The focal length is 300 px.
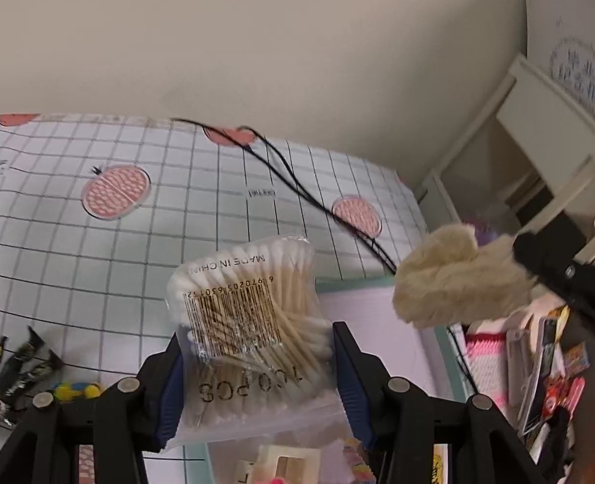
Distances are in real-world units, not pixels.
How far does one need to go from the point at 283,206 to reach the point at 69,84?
31.6 cm

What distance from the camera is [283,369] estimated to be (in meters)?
0.103

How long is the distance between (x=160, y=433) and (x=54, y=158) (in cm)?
31.8

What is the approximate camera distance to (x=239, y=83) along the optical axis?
1.060 feet

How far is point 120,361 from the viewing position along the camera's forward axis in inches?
6.92

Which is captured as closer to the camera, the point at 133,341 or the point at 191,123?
the point at 133,341

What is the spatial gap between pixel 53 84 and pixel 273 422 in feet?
1.382

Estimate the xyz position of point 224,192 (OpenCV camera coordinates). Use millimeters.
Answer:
(-76, -53, 309)

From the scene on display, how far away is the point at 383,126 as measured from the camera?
1.360ft

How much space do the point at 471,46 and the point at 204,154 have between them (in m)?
0.412

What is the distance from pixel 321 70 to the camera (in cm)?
32.9

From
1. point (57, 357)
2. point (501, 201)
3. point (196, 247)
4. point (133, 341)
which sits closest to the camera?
point (57, 357)

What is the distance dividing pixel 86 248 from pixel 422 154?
49.9 centimetres

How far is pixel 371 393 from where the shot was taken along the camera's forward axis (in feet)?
0.249

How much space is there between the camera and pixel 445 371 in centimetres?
28.5

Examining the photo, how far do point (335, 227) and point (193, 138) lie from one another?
204 millimetres

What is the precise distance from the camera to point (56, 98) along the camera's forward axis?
254 mm

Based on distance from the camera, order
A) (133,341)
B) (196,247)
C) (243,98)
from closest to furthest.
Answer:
(133,341), (196,247), (243,98)

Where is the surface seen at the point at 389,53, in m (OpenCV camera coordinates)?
(0.126, -0.243, 0.319)

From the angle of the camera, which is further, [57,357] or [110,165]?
[110,165]

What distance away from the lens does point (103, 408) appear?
0.056 m

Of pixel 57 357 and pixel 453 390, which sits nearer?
pixel 57 357

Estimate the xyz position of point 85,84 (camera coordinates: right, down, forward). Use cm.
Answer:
(-25.1, -20.0, 26.0)
